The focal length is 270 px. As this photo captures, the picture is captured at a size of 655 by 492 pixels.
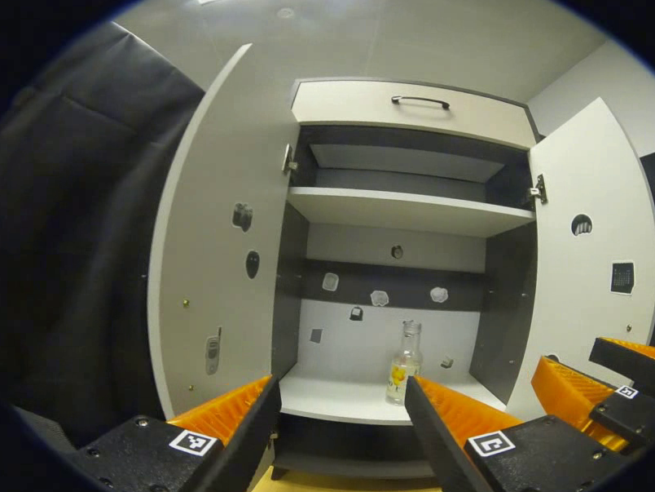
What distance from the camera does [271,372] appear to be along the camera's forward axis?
44.8cm

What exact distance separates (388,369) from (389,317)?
6.37 inches

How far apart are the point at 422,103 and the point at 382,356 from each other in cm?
67.8

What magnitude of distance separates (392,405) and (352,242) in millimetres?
447

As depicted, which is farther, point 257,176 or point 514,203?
point 514,203

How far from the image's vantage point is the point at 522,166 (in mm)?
412

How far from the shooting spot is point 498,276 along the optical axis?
1.693ft

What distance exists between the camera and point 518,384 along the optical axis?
12.23 inches

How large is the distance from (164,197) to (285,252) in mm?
342

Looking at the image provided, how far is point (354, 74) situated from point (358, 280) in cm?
92.8

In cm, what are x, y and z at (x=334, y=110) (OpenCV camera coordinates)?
(0.9, -29.5, 43.8)

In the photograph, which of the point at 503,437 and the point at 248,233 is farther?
the point at 248,233

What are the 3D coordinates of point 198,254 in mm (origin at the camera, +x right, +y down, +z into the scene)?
(-119, 7, 219)

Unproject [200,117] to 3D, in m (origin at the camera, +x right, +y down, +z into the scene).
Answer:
(-0.117, -0.135, 0.192)

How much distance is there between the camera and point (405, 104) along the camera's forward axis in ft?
1.385

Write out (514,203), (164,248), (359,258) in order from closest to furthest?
(164,248) → (514,203) → (359,258)

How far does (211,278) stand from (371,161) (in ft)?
1.693

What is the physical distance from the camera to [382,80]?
442mm

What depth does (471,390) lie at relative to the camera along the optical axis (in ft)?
1.469

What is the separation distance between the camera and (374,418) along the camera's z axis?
0.354 m

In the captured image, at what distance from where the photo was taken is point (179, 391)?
171 mm

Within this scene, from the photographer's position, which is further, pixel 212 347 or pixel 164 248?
pixel 212 347

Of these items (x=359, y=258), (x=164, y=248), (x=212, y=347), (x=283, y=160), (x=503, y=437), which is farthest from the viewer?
(x=359, y=258)
